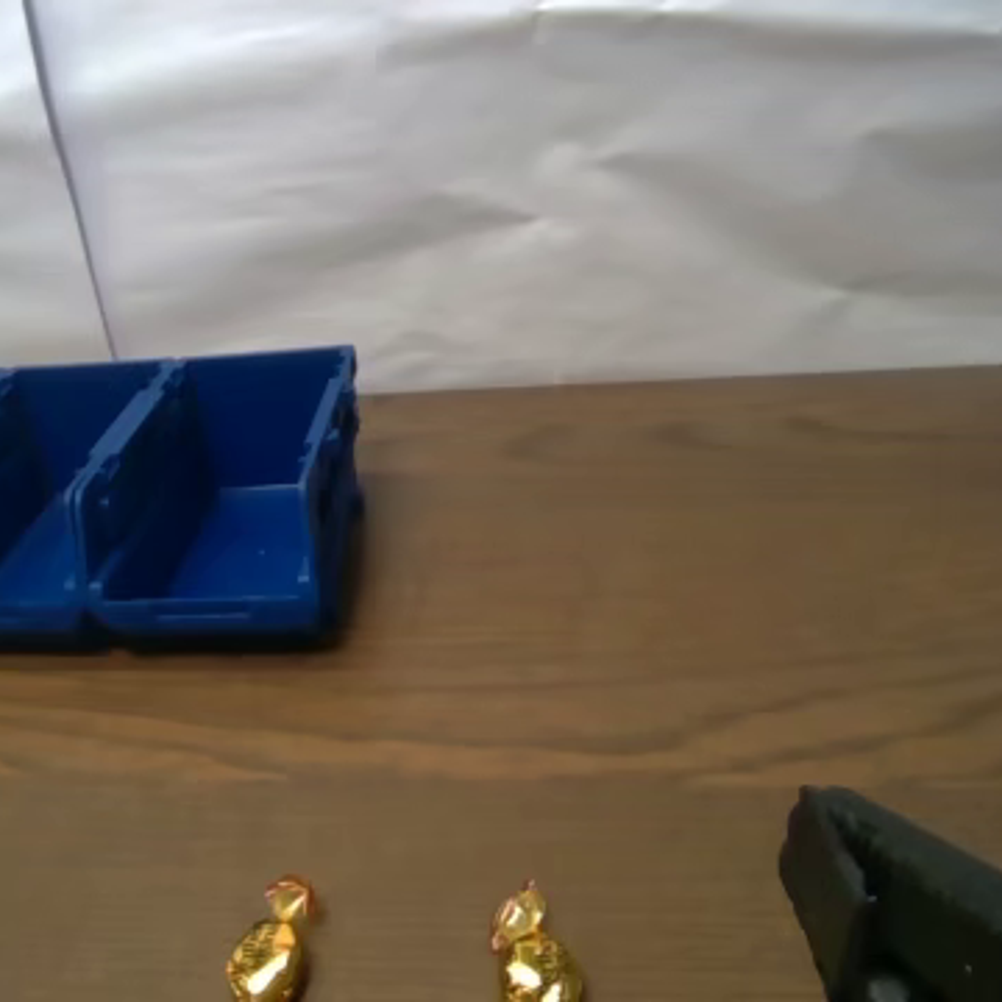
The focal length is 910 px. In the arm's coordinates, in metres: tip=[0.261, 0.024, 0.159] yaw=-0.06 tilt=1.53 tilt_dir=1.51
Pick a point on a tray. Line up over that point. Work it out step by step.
Tray: at (29, 502)
Going straight down, the gripper lands: below the image
Offset right in the image ≈ -0.212 m
Offset up in the image ≈ 0.358 m
Image right, in the arm's axes = (cos(yaw), sin(yaw)) = (cos(-0.06), sin(-0.06)) = (0.998, -0.060)
Image up, in the arm's axes = (-sin(yaw), cos(yaw)) = (0.060, 0.998)
Move = offset right · image right + offset up · image up = -0.212 · (0.998, -0.060) + 0.358 · (0.060, 0.998) = (-0.190, 0.370) m
Target = tip + move = (0.261, 0.024) + (-0.190, 0.370) = (0.071, 0.394) m
Length of the move = √((-0.190)² + 0.370²) = 0.416 m
Lined up before moving (within 0.02 m)? 0.416 ≥ 0.02, so no
